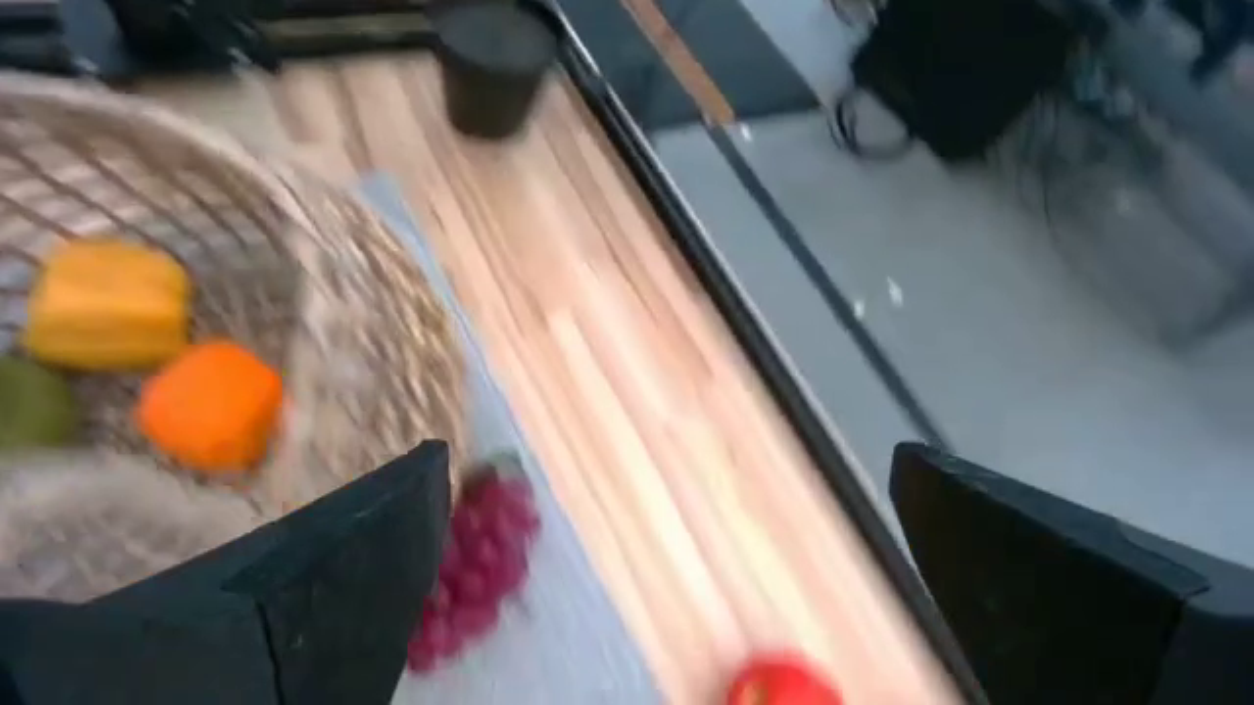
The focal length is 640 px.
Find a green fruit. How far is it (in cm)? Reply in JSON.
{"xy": [36, 398], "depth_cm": 34.0}
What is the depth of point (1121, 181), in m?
2.62
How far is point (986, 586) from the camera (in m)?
0.08
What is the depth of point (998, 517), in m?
0.08
